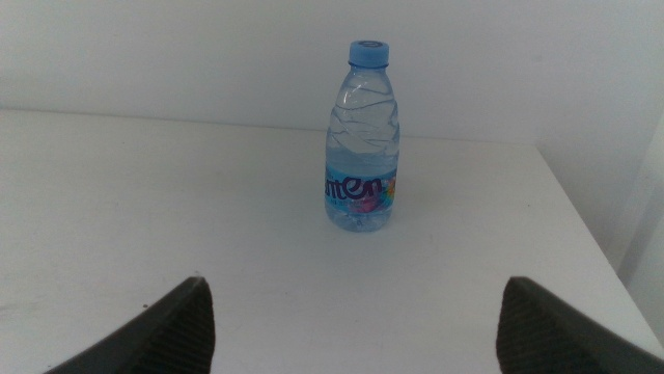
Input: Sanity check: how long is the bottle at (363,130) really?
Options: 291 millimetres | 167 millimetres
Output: 167 millimetres
